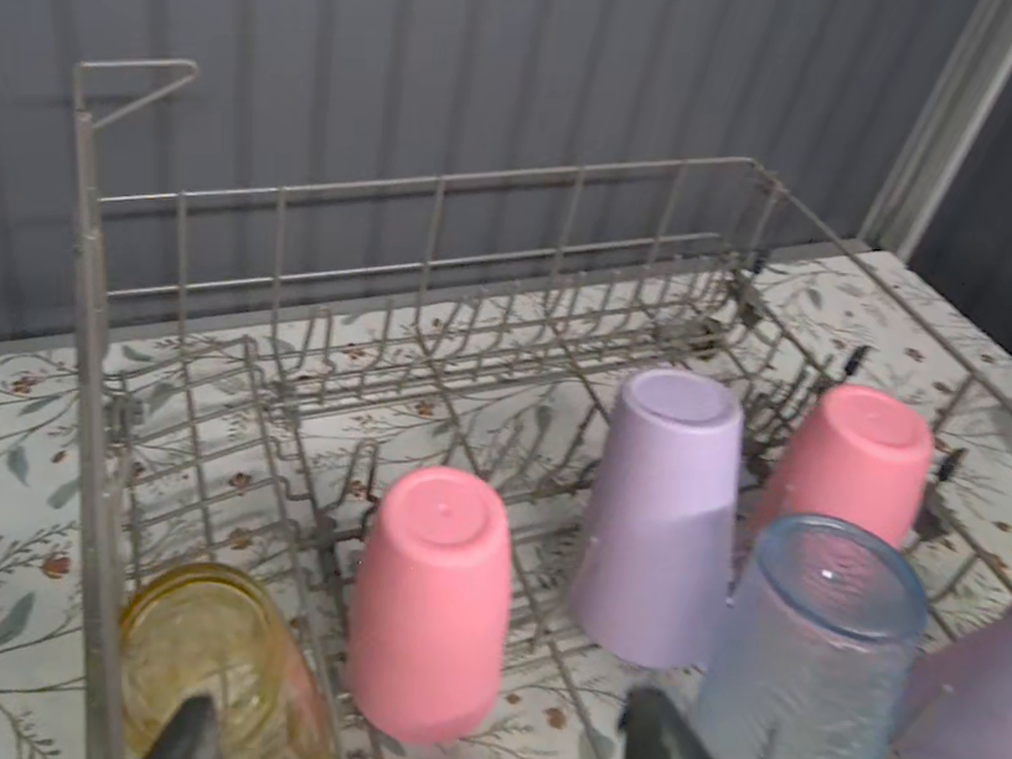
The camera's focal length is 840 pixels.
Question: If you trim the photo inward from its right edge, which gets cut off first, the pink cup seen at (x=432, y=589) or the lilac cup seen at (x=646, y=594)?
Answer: The lilac cup.

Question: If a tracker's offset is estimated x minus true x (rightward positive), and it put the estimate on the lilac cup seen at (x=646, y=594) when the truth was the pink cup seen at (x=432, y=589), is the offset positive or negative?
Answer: Positive.

